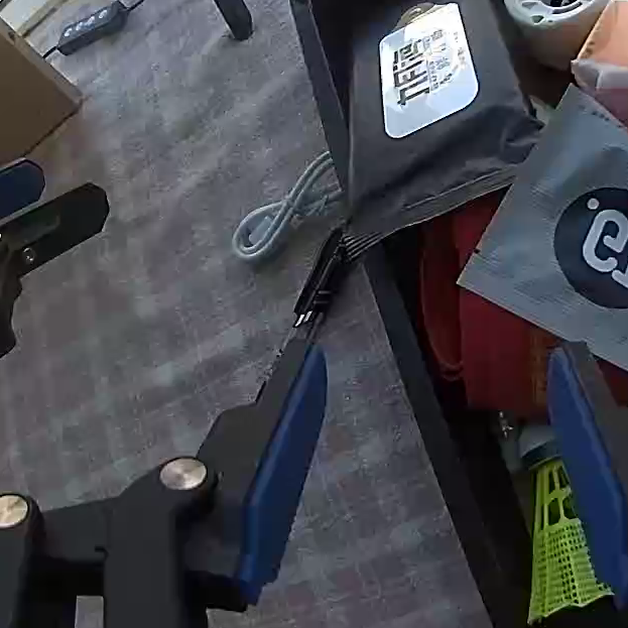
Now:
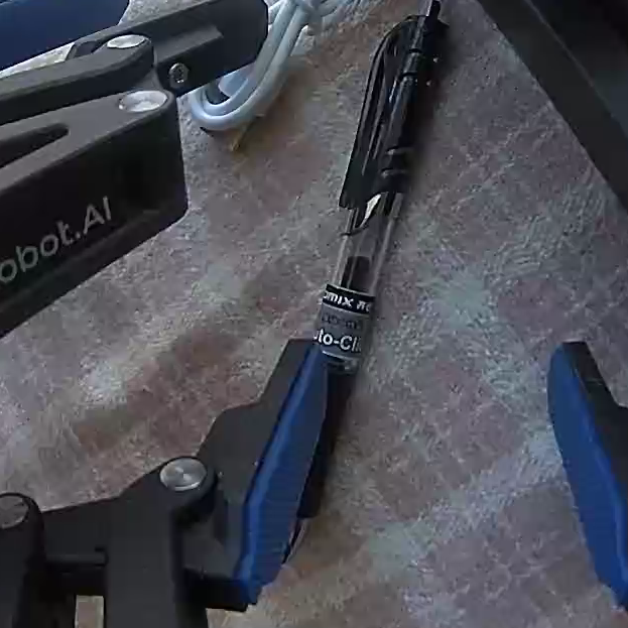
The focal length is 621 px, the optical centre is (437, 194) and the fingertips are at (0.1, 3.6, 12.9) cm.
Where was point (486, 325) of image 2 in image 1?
[351, 384]
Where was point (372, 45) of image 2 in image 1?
[327, 232]
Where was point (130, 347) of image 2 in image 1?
[181, 357]
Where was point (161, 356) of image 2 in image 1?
[197, 366]
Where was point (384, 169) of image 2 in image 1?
[314, 300]
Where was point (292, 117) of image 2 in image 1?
[285, 260]
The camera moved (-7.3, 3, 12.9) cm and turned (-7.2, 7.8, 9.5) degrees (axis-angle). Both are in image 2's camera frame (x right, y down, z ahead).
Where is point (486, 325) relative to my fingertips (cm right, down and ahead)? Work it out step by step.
Match in image 1: (351, 384)
Lens distortion: small
With the camera's turn undone = (351, 384) rotated by (7.2, -7.8, -9.5) degrees = (293, 324)
Disparity in x = 293 − 486 = -193 px
Pixels from centre = 293 − 437 = -144 px
Depth = (focal length × move right − pixels from centre × move ahead) / disparity = (621 × (-7.3) − (-144) × 12.9) / (-193) = (-4533.3 − (-1857.6)) / (-193) = -2675.7 / (-193) = 13.9 cm
Right of the camera = (x − centre x) × depth / focal length = (486 − 437) × 13.9 / 621 = 1.1 cm
Down from the camera = (y − centre y) × depth / focal length = (325 − 194) × 13.9 / 621 = 2.9 cm
From the fingertips = (right, down, depth) − fingertips = (1.1, 2.9, 13.9) − (0.1, 3.6, 12.9) = (1.0, -0.7, 1.0) cm
Between the fingers? maybe
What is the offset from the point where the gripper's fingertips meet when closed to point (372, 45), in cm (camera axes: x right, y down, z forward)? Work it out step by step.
Match in image 1: (327, 232)
Lens distortion: small
With the camera's turn undone = (327, 232) rotated by (7.2, -7.8, -9.5) degrees = (239, 179)
Disparity in y = 179 − 45 = 134 px
Pixels from centre = 179 − 194 = -15 px
Depth = (focal length × move down − pixels from centre × move ahead) / disparity = (621 × 3 − (-15) × 12.9) / 134 = (1863 − (-193.5)) / 134 = 2056.5 / 134 = 15.3 cm
Right of the camera = (x − centre x) × depth / focal length = (372 − 437) × 15.3 / 621 = -1.6 cm
Down from the camera = (y − centre y) × depth / focal length = (45 − 194) × 15.3 / 621 = -3.7 cm
From the fingertips = (right, down, depth) − fingertips = (-1.6, -3.7, 15.3) − (0.1, 3.6, 12.9) = (-1.7, -7.3, 2.4) cm
Between the fingers? no
